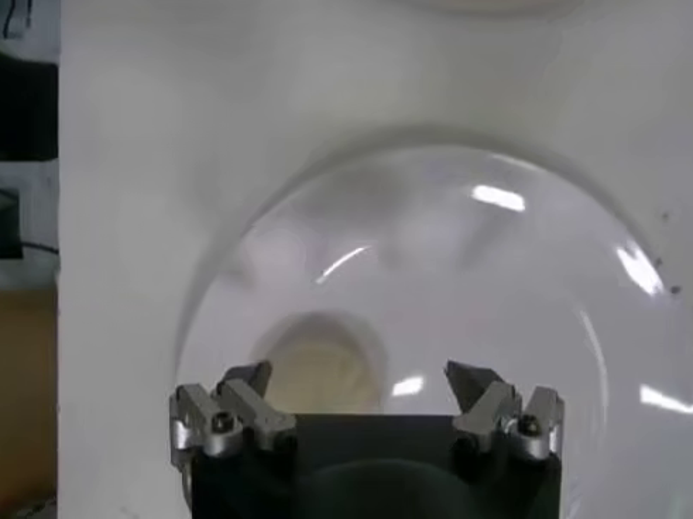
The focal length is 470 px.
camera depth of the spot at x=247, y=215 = 30.1 centimetres
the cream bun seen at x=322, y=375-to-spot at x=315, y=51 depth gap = 5.7 centimetres
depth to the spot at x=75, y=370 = 29.0 centimetres
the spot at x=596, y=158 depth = 32.0 centimetres
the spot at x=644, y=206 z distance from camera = 32.0 centimetres
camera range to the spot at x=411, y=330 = 29.8 centimetres
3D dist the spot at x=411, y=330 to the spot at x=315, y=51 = 19.4 centimetres
